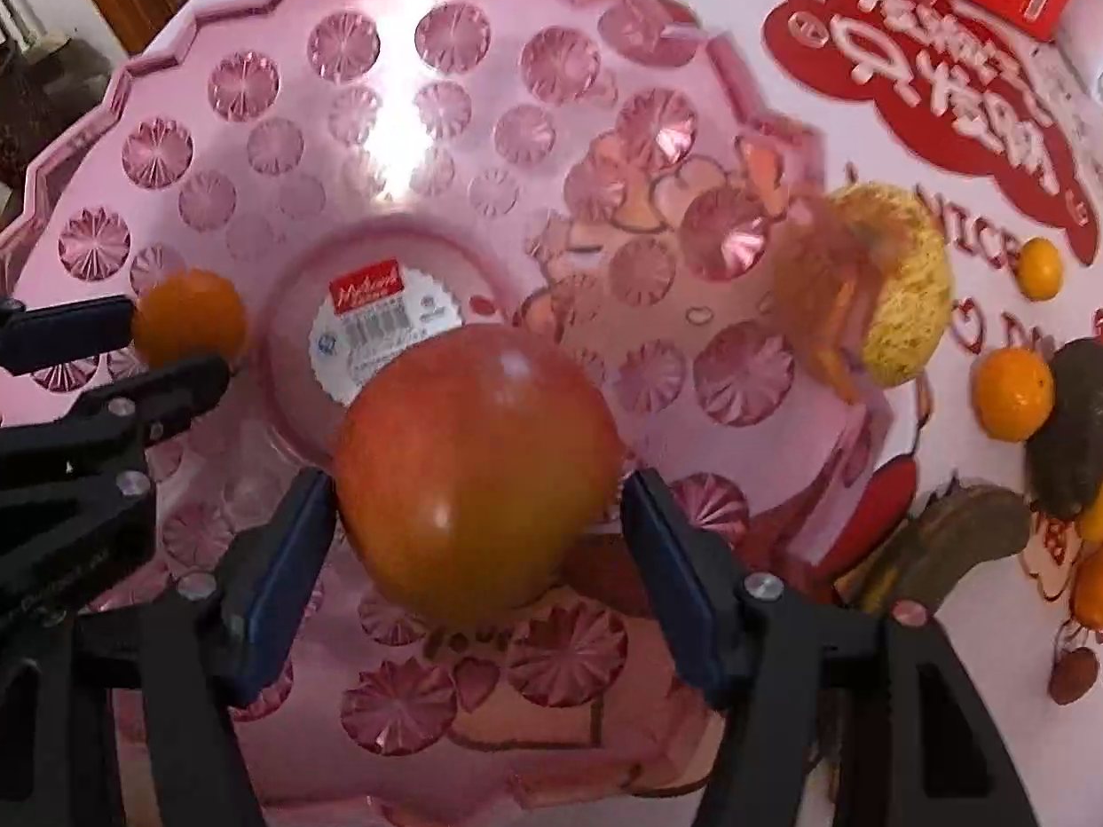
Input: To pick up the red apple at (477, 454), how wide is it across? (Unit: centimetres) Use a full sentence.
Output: The width of the red apple at (477, 454) is 5.1 cm.
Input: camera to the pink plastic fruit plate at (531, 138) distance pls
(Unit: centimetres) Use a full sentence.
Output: Measured from the camera, the pink plastic fruit plate at (531, 138) is 18.6 cm away.
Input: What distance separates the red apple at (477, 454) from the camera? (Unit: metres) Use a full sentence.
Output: From the lens, the red apple at (477, 454) is about 0.090 m away.
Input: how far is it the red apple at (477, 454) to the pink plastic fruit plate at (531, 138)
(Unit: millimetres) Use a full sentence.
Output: As the crow flies, the red apple at (477, 454) to the pink plastic fruit plate at (531, 138) is 134 mm.
